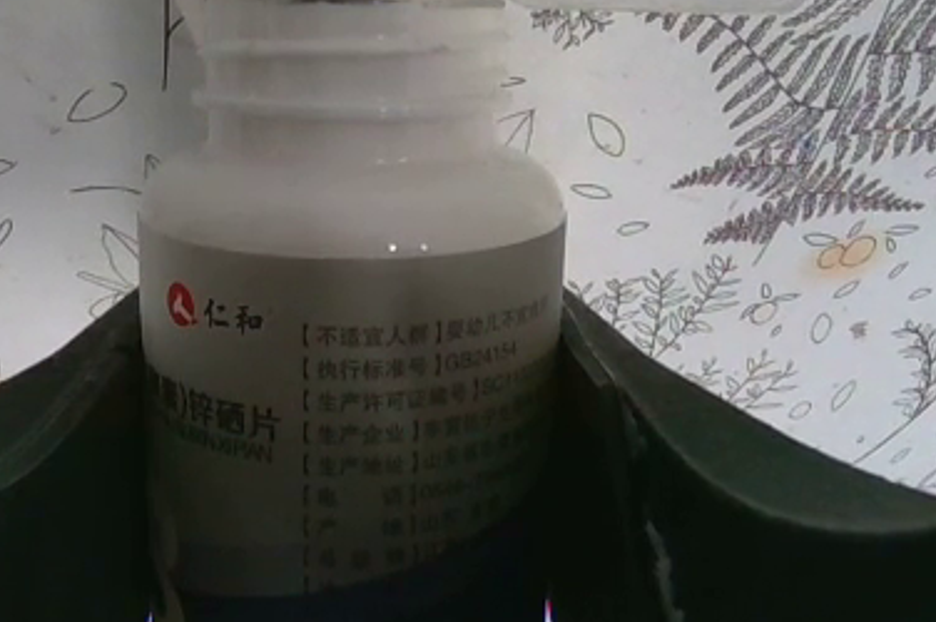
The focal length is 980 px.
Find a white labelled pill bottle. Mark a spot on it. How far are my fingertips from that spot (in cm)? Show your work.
Where the fingertips would meet: pixel (355, 296), depth ≈ 14.9 cm
White labelled pill bottle: pixel (354, 252), depth ≈ 9.4 cm
Ahead = object depth − fingertip depth = 9.4 − 14.9 = -5.5 cm
Right of the fingertips ≈ 0.0 cm
Down from the fingertips ≈ -1.1 cm
Straight-line distance = √(ahead² + right² + down²) = √((-5.5)² + 0.0² + (-1.1)²) = 5.6 cm
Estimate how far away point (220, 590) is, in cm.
10.5
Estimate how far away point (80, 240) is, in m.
0.175
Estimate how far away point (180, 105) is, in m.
0.161
